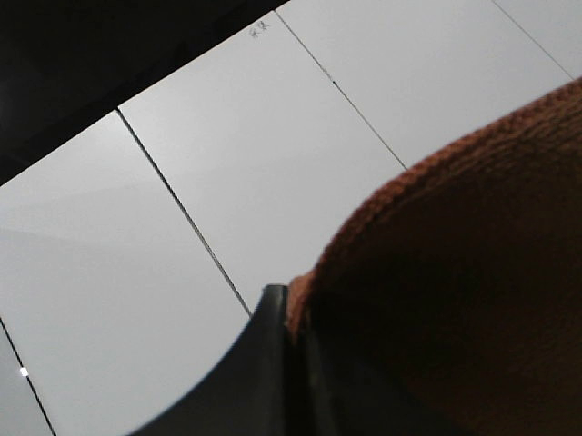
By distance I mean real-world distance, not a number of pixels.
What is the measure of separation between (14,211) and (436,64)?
0.842 meters

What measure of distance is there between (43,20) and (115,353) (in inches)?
49.42

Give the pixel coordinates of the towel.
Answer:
[454, 272]

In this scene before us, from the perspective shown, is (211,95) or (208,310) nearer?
(208,310)

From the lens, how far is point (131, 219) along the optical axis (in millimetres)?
801

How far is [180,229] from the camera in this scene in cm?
79.5

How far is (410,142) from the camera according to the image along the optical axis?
849 mm

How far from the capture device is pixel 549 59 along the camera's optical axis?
2.969 feet

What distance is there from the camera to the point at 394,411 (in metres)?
0.064

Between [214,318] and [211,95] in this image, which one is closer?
[214,318]

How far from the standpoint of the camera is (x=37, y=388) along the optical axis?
71.5 centimetres

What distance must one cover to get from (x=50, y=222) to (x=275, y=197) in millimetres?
401

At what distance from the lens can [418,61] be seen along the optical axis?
0.902 meters

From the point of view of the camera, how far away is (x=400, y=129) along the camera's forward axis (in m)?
0.856

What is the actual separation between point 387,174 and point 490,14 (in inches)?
16.66

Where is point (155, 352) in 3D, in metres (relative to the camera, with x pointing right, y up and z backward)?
(-0.216, -0.251, -0.733)

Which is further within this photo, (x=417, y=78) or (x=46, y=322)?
(x=417, y=78)

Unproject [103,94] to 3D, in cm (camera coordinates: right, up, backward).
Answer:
(-75.5, 42.1, -183.7)
